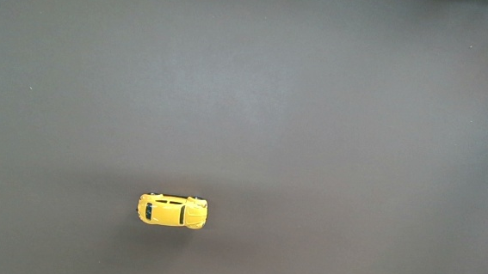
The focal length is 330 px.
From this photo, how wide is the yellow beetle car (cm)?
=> 4.7 centimetres.
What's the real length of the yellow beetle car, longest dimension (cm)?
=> 10.5 centimetres.
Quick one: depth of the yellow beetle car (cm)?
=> 48.8 centimetres.
